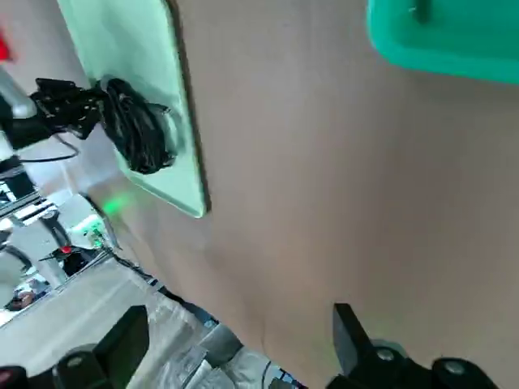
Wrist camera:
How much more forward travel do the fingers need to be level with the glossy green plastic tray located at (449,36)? 3.3 inches
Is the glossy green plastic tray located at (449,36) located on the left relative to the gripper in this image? no
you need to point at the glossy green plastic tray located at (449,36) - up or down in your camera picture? up
